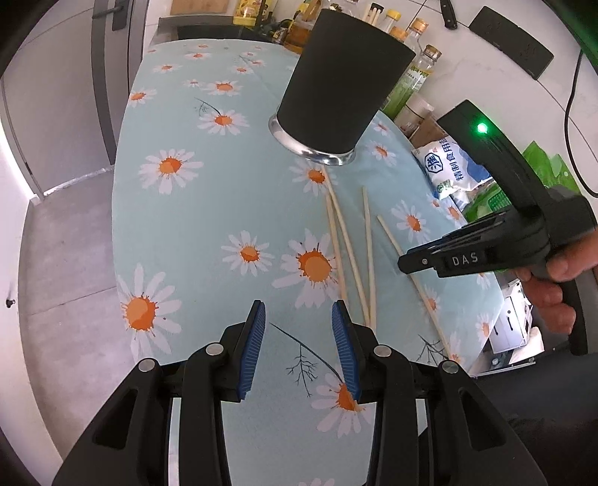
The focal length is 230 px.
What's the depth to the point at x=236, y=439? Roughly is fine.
10 centimetres
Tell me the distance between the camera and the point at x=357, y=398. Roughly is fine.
7 centimetres
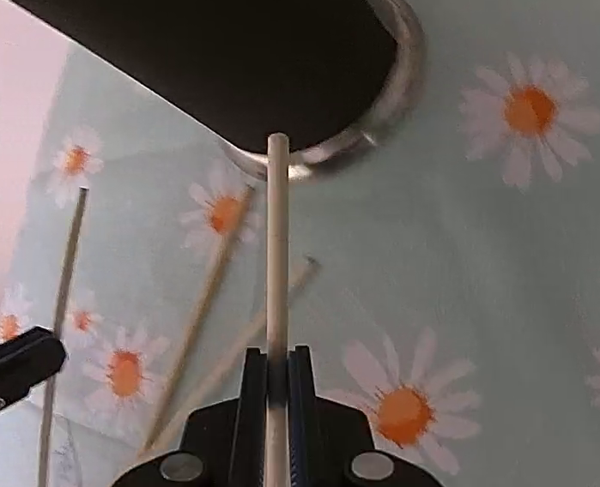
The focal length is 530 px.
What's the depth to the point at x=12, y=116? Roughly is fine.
140 centimetres
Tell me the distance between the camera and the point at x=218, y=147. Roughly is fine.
28 centimetres
